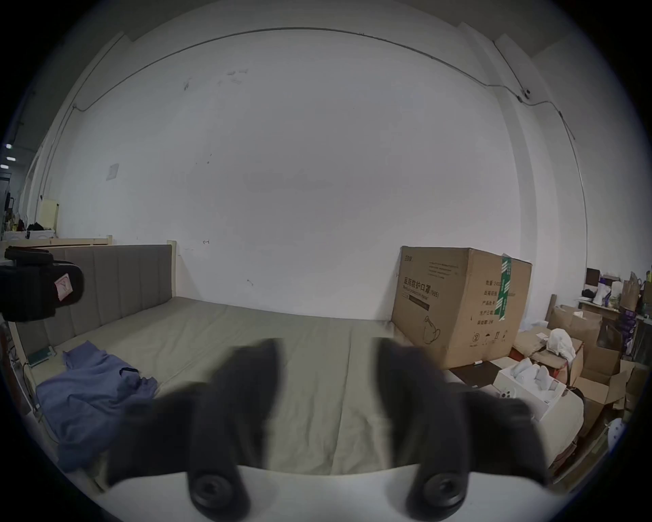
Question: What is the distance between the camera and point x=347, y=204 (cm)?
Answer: Point x=347, y=204 sits about 113 centimeters away.

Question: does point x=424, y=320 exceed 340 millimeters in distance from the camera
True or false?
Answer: true

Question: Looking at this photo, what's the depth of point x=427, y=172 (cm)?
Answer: 112 centimeters or so.

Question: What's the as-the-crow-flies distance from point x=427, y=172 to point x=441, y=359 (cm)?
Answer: The distance is about 115 centimeters.

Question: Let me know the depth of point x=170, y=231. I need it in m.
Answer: Around 1.06 meters.

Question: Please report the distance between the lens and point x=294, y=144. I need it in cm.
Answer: 107 centimeters from the camera.

